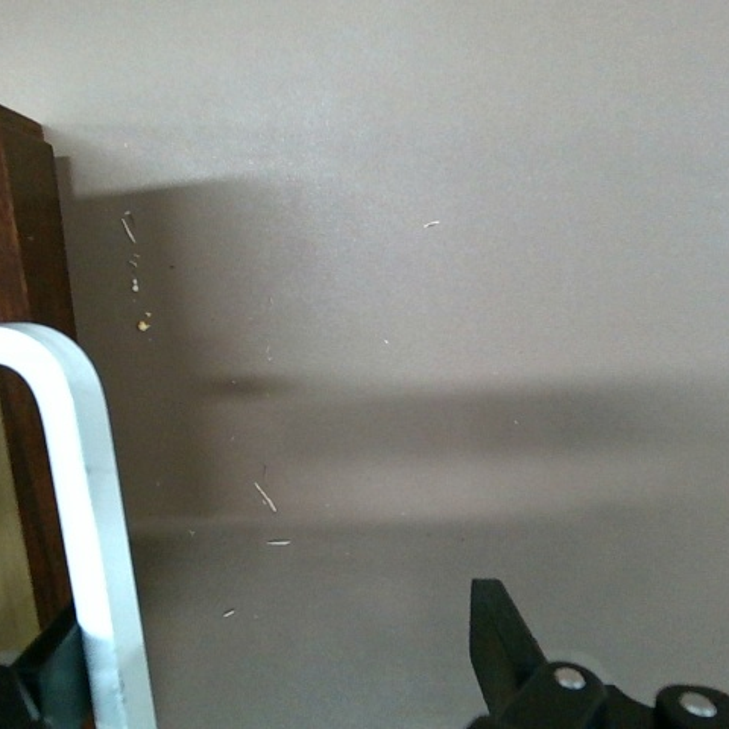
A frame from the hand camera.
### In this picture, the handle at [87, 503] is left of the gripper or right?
left

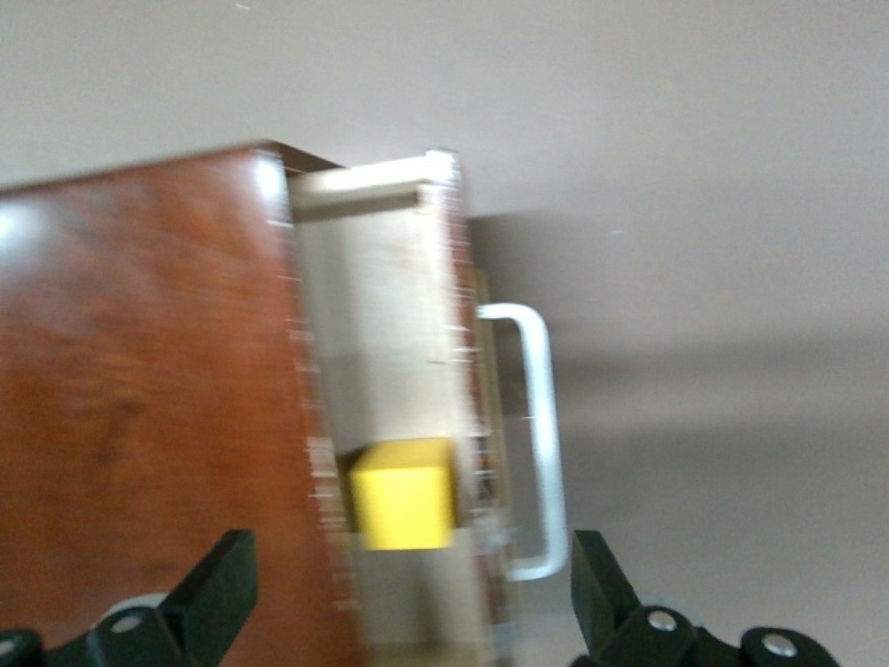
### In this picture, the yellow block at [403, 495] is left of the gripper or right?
left

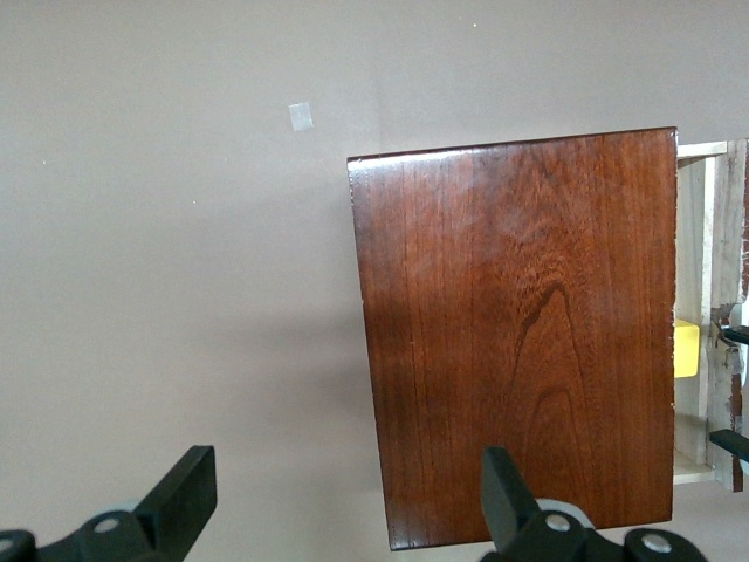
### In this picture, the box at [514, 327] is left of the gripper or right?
right

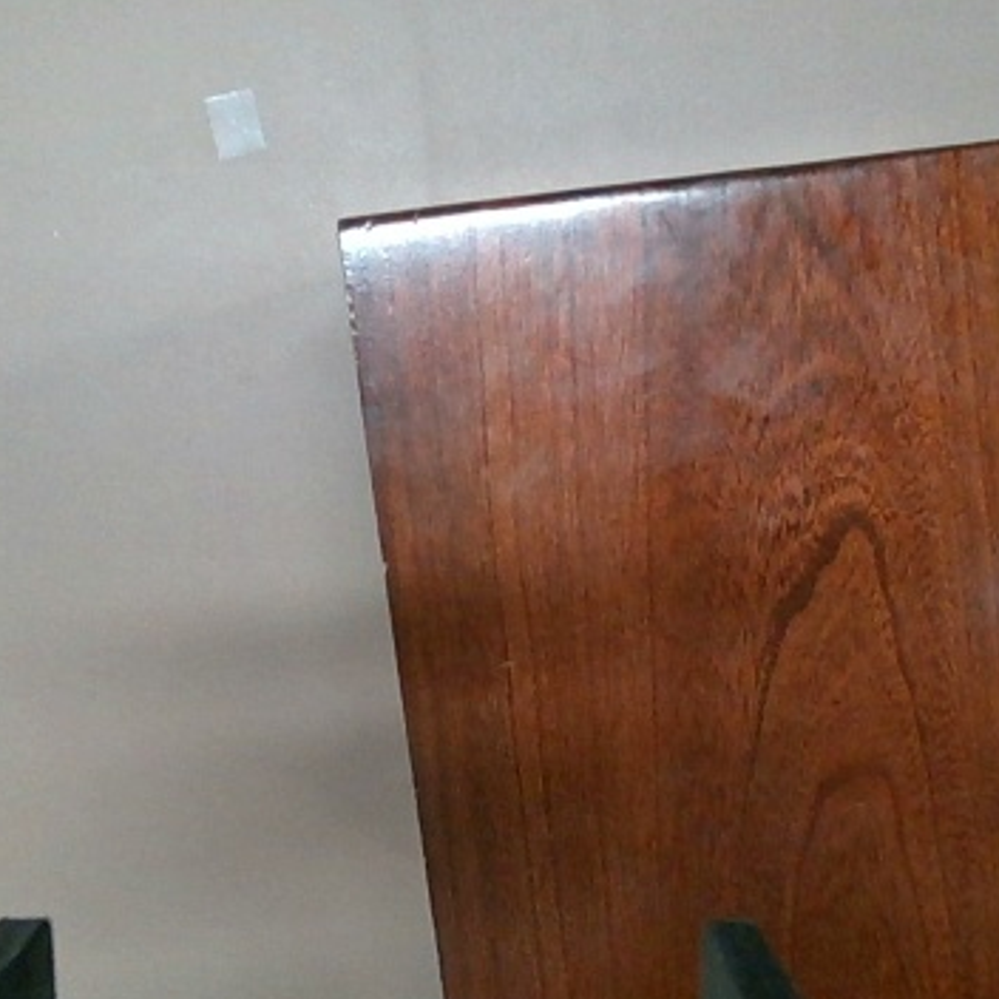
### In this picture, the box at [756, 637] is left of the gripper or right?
right

